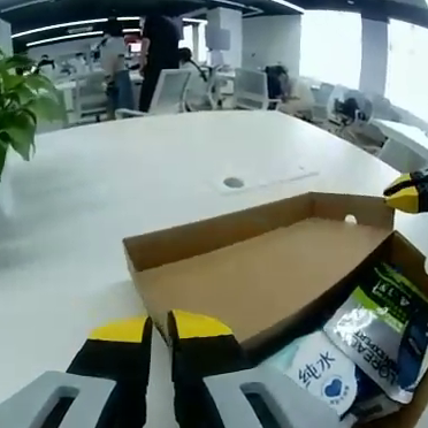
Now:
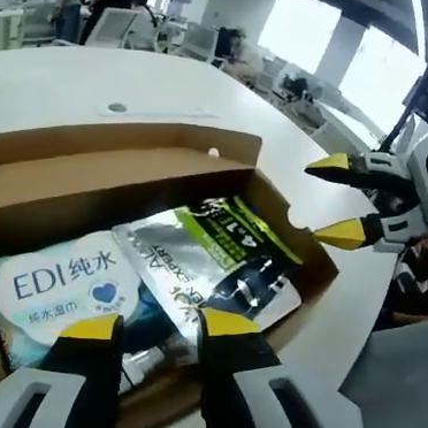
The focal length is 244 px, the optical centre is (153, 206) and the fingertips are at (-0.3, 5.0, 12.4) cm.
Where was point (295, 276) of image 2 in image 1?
out of view
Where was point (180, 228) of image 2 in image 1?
[363, 309]
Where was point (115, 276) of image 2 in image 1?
[338, 371]
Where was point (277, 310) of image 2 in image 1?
out of view
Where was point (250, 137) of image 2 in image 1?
[380, 200]
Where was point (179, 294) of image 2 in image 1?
[381, 367]
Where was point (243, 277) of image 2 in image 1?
[411, 335]
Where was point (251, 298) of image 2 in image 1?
[417, 349]
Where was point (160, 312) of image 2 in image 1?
[372, 385]
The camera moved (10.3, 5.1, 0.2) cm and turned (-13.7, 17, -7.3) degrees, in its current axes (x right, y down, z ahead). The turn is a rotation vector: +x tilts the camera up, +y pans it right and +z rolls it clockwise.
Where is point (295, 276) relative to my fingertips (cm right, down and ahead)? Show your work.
Match in image 1: out of view, so can't triangulate
Estimated depth ≈ 20.4 cm
Right of the camera ≈ 14.0 cm
Down from the camera ≈ 6.9 cm
From the fingertips = (right, down, depth) − fingertips = (14.0, 6.9, 20.4) − (-0.3, 5.0, 12.4) = (14.3, 1.9, 8.0) cm
Is that point where the fingertips would close? no
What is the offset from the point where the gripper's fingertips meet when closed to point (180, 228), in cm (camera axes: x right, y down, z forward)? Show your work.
Match in image 1: (363, 309)
Lens distortion: too large to triangulate
Estimated depth ≈ 20.7 cm
Right of the camera = (x − centre x) × depth ÷ focal length = (180 − 153) × 20.7 ÷ 244 = 2.3 cm
Down from the camera = (y − centre y) × depth ÷ focal length = (228 − 206) × 20.7 ÷ 244 = 1.9 cm
From the fingertips = (right, down, depth) − fingertips = (2.3, 1.9, 20.7) − (-0.3, 5.0, 12.4) = (2.6, -3.1, 8.3) cm
Is that point where the fingertips would close? no
